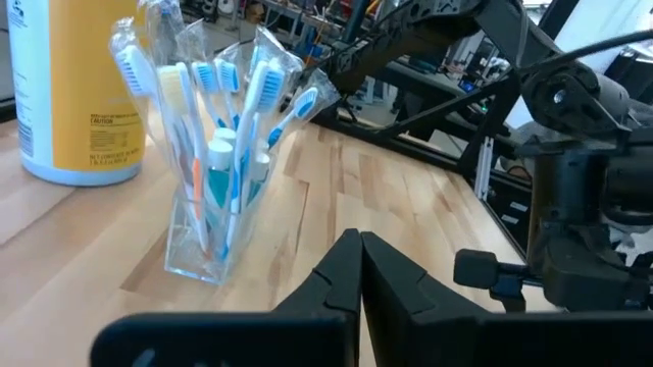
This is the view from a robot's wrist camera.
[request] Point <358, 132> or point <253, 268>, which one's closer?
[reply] point <253, 268>
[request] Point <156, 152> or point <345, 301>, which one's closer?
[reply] point <345, 301>
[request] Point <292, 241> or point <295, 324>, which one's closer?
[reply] point <295, 324>
